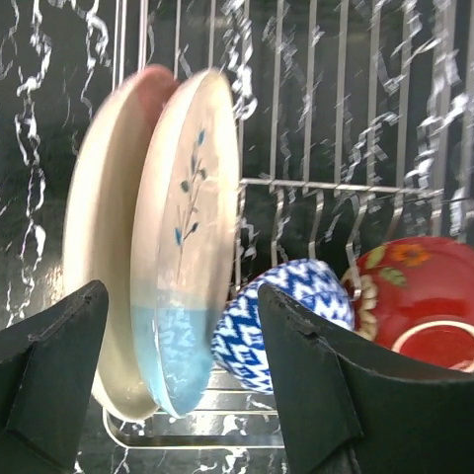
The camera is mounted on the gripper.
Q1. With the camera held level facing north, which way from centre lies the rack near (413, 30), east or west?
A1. east

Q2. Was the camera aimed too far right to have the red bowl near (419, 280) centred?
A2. no

